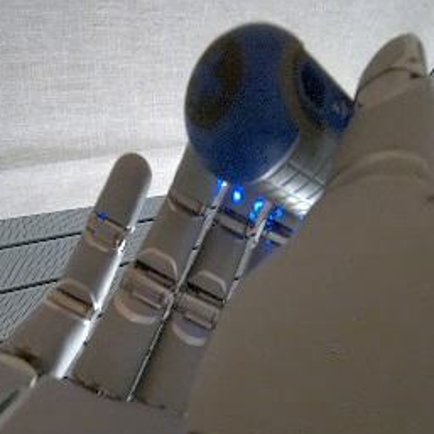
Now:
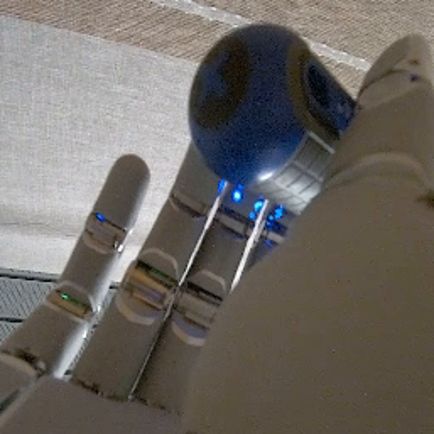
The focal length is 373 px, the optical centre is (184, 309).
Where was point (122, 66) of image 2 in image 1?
out of view
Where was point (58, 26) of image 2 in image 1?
out of view
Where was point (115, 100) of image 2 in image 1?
out of view
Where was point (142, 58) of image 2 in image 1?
out of view
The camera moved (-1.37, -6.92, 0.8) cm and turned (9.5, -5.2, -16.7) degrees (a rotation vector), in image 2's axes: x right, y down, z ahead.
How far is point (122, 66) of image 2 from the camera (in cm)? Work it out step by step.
Match in image 1: out of view, so can't triangulate
Depth ≈ 47.2 cm
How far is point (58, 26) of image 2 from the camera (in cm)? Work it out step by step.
Match in image 1: out of view, so can't triangulate
Depth ≈ 43.4 cm
